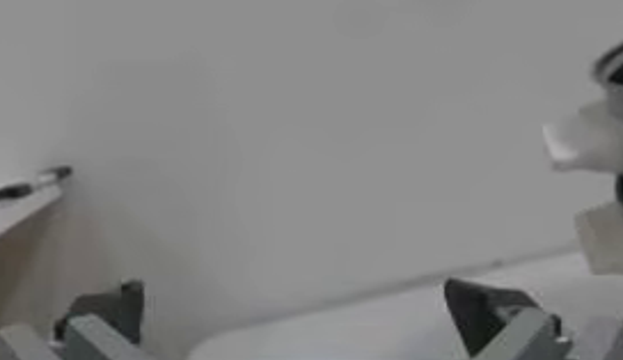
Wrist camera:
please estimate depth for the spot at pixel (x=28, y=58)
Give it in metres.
0.791 metres, roughly.
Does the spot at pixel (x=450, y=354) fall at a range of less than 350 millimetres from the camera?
Nope.
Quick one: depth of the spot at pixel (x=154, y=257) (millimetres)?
That's 825 millimetres.
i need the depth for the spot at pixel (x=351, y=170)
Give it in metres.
Estimated at 0.773 metres.
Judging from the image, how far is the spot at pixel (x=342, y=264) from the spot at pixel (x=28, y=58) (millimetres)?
It comes to 403 millimetres.
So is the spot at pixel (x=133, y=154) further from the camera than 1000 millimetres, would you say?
Nope.
